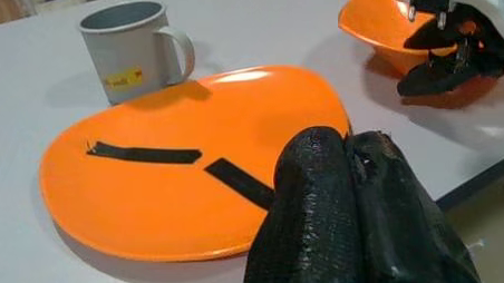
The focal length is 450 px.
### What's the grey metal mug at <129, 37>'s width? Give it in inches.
3.3

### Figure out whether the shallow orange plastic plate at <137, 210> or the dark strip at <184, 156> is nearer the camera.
shallow orange plastic plate

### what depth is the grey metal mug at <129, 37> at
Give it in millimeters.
387

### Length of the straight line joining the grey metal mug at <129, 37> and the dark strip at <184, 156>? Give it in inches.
4.7

